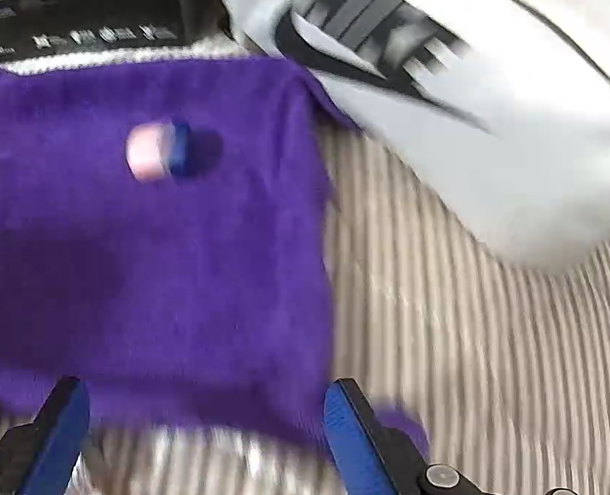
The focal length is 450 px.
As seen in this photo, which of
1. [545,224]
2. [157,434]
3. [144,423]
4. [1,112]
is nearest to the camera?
[144,423]

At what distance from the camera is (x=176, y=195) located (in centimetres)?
23.8

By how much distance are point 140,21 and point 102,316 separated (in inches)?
9.37

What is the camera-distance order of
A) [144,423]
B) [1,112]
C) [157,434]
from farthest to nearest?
[1,112], [157,434], [144,423]

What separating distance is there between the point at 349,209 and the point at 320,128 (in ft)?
0.216

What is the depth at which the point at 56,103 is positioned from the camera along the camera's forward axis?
10.24 inches

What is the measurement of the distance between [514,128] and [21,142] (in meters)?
0.294

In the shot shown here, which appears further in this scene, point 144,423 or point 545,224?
point 545,224

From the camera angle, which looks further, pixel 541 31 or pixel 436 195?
pixel 436 195

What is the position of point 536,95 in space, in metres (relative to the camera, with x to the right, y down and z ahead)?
(0.099, -0.063, 0.164)

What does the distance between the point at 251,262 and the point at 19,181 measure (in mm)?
160

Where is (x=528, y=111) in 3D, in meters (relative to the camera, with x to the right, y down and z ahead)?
(0.097, -0.057, 0.170)

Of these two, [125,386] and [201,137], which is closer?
[125,386]

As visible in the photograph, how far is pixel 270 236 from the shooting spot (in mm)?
227

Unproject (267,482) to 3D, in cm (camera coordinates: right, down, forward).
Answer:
(-1.2, 9.7, 16.9)

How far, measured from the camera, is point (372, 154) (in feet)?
0.896

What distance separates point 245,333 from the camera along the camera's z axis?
0.652ft

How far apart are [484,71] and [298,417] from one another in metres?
0.159

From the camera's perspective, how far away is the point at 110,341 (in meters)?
0.192

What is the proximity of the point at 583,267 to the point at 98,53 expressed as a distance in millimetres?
391

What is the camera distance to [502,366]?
0.204m

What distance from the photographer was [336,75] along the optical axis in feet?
0.784

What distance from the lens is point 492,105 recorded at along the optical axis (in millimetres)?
181
